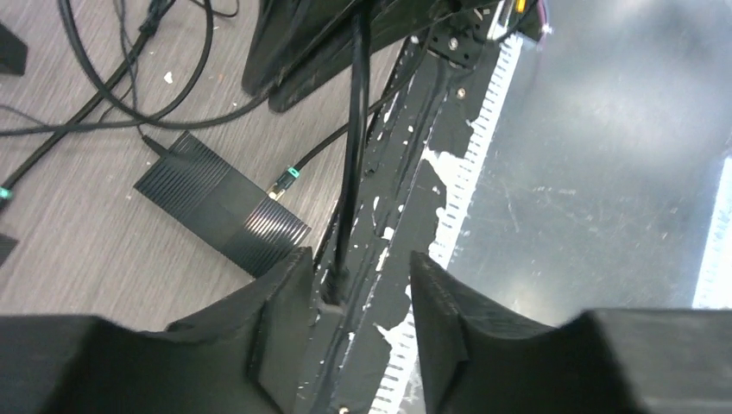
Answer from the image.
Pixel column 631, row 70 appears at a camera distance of 0.48 meters.
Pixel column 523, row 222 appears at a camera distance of 0.42 meters.
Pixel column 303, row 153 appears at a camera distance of 0.37 meters.
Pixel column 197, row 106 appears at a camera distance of 0.35 meters.
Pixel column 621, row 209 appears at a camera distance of 0.45 meters.
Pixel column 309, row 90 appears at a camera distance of 0.14 meters.
